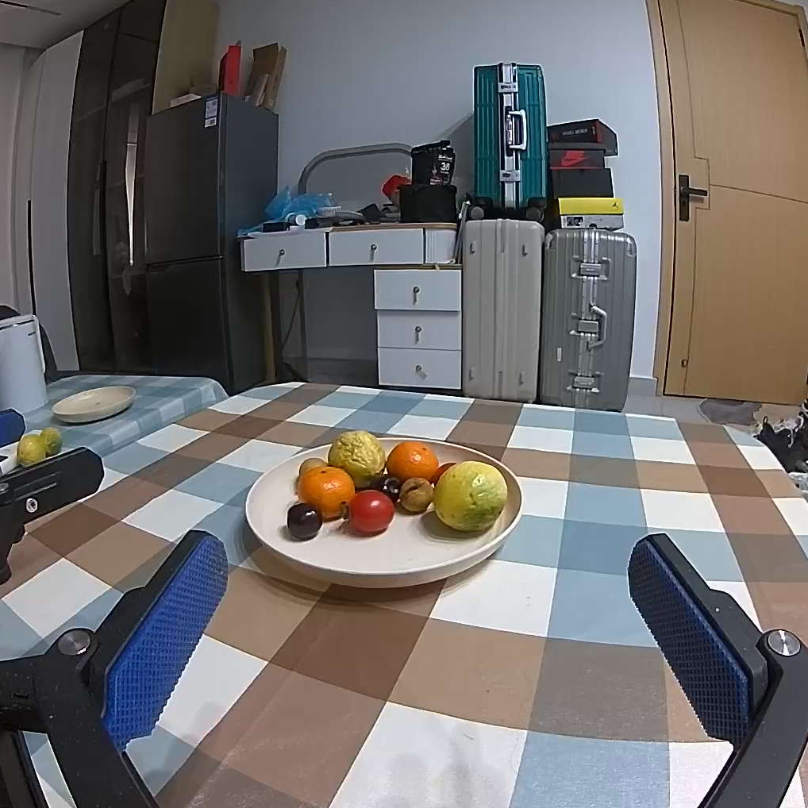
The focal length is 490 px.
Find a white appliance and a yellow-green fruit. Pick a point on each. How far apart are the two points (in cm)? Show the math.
White appliance: at (15, 340), depth ≈ 81.8 cm
Yellow-green fruit: at (469, 498), depth ≈ 31.5 cm
Offset in the image plane ≈ 100.3 cm
Depth offset = 81.8 − 31.5 = 50.3 cm
Total distance = √(offset in the image plane² + depth offset²) = √(100.3² + 50.3²) = 112.2 cm
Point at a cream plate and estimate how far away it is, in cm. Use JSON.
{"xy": [94, 404], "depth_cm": 84.5}
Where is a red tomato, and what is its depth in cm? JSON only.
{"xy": [372, 508], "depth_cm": 32.2}
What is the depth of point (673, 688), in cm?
18.8
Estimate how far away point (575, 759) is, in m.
0.158
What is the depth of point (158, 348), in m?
2.240
